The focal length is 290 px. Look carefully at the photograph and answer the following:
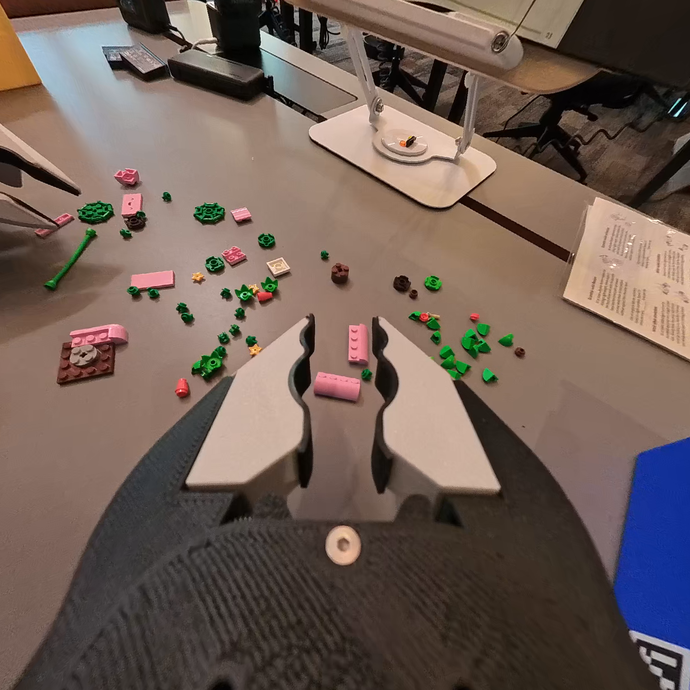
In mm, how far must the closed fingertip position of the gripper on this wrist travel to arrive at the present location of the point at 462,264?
198

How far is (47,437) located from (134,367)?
0.060 meters

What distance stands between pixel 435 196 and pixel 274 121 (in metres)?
0.252

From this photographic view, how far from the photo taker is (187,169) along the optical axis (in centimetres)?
32.9

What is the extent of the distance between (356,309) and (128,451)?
18.8 centimetres

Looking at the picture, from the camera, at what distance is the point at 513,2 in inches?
8.11

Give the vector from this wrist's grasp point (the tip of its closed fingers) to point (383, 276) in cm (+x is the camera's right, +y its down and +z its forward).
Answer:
(3.7, -5.0, 12.3)

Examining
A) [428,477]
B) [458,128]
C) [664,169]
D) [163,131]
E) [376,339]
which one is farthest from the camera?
[664,169]

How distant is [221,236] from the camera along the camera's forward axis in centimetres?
28.1

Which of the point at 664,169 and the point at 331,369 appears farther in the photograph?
the point at 664,169

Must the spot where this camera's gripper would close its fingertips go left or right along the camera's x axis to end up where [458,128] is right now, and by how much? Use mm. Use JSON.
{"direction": "right", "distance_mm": 175}

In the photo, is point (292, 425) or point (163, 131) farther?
point (163, 131)

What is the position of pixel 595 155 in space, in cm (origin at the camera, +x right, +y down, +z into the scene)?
(173.2, -130.9, 200.3)

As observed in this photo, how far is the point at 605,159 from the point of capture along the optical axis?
1.990 metres

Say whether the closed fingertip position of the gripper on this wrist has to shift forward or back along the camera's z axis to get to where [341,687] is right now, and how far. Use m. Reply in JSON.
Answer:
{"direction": "back", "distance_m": 0.116}

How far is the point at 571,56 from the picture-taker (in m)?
0.207

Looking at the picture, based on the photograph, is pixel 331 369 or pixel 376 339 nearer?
pixel 376 339

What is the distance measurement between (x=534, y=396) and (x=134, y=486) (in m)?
0.254

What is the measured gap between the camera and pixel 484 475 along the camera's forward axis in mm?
65

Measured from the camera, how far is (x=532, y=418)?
8.56 inches

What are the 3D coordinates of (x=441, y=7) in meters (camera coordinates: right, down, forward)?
(0.074, -0.258, 0.221)

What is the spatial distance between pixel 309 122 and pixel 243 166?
0.144 metres

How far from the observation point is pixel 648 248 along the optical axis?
0.337 metres

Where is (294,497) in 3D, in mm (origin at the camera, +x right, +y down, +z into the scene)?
(-31, 93, 176)

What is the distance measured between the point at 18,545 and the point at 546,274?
0.445 m

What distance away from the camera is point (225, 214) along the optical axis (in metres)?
0.298

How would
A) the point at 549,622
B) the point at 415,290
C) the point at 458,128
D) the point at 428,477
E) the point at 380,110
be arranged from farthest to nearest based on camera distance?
the point at 458,128 → the point at 380,110 → the point at 415,290 → the point at 428,477 → the point at 549,622
